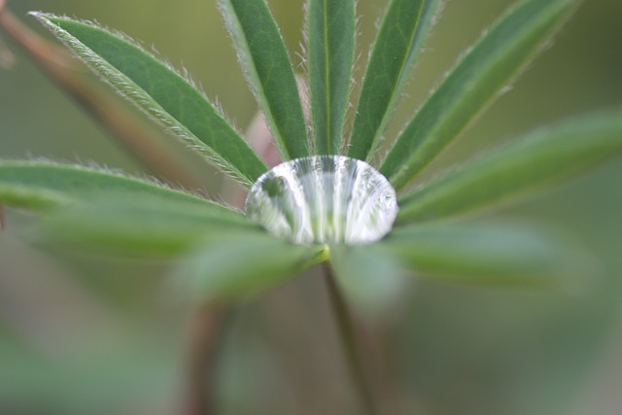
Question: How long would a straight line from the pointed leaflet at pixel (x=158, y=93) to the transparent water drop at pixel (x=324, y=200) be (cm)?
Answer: 1.0cm

